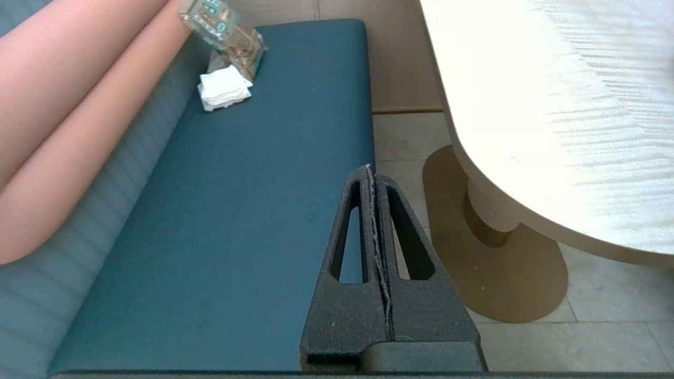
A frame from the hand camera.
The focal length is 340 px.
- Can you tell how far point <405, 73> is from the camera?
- ~157.9 cm
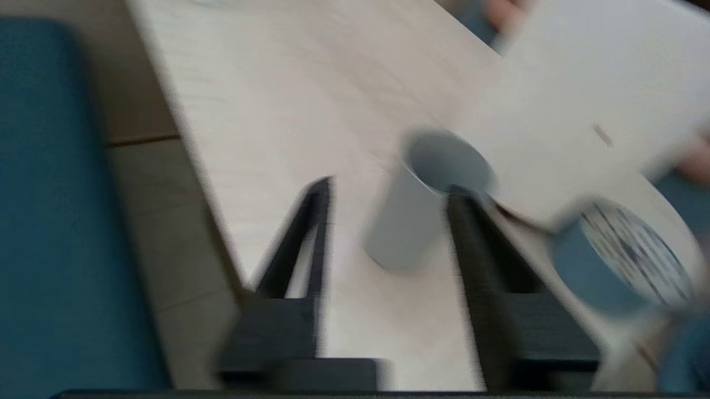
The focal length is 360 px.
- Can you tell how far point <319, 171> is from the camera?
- ~40.3 cm
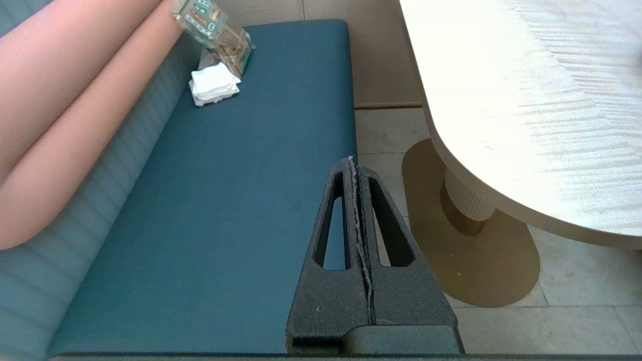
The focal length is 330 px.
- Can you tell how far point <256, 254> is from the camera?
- ~61.2 cm
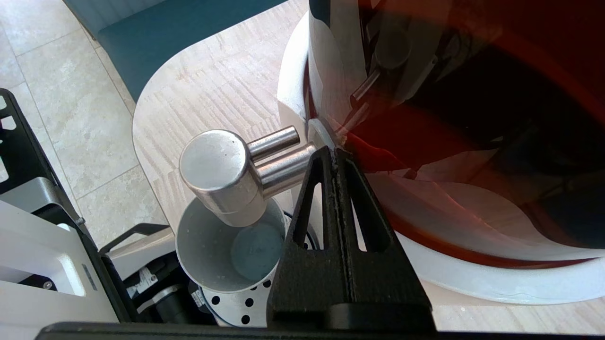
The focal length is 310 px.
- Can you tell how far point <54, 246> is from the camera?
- ~34.6 cm
